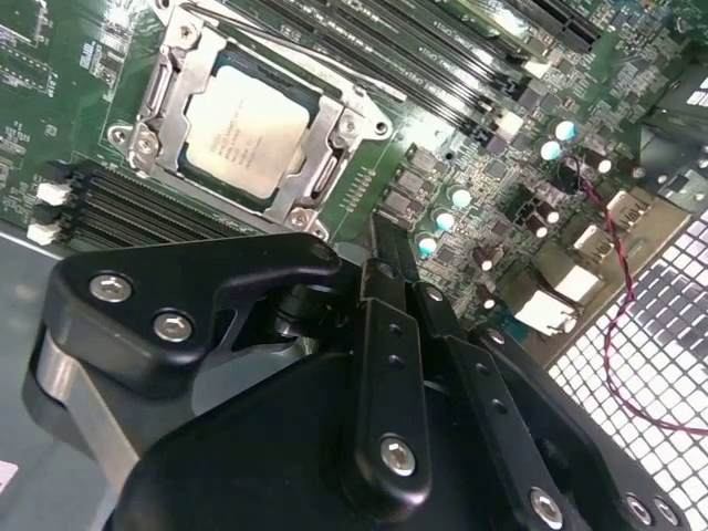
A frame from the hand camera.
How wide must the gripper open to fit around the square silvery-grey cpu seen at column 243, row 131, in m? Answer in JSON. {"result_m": 0.043}
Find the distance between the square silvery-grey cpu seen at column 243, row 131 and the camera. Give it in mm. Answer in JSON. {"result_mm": 177}
